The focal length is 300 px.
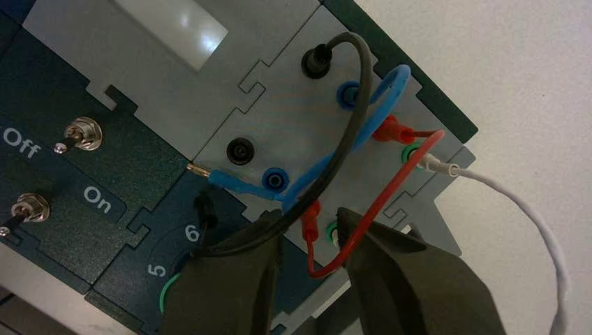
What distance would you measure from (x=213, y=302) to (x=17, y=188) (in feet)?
0.512

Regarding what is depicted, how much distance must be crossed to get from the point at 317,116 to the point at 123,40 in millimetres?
98

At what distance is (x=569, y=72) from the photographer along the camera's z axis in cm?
22.1

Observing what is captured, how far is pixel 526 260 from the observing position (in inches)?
10.26

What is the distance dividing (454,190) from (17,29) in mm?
295

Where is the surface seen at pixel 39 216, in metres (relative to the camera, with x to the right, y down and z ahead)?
(-0.136, 0.027, 0.157)

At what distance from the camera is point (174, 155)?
0.495 ft

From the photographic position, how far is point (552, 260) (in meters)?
0.260

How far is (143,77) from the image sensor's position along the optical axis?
0.465 feet

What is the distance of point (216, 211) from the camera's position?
0.158 m

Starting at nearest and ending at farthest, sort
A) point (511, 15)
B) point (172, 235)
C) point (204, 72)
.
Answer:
point (204, 72) < point (172, 235) < point (511, 15)

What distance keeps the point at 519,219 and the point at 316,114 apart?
22.1 cm

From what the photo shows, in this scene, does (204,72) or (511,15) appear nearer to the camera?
(204,72)

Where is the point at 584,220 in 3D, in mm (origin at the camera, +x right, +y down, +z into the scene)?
(246, 47, 250)

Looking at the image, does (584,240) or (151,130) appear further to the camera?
(584,240)

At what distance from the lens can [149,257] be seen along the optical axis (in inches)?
6.51

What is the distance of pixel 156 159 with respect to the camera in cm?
15.2
